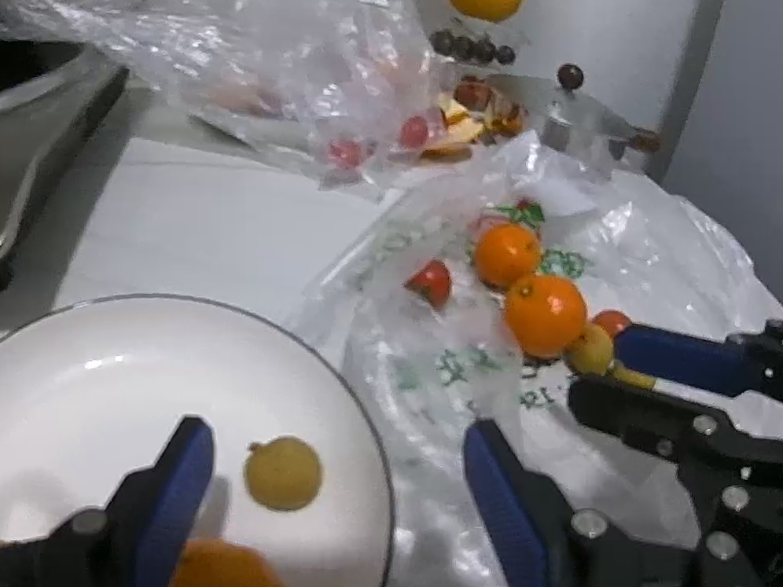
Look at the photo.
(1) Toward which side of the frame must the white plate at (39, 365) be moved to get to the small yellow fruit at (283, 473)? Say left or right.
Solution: right
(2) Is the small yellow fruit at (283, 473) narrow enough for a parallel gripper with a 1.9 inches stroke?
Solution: yes
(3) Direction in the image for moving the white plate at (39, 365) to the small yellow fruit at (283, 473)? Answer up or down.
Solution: down
